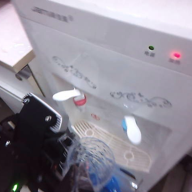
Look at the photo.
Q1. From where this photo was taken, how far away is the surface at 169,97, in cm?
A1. Approximately 21.1 cm.

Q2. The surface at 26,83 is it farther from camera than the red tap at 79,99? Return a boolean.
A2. True

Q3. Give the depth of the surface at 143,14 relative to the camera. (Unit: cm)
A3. Approximately 16.6 cm.

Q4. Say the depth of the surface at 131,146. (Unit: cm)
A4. Approximately 48.0 cm.

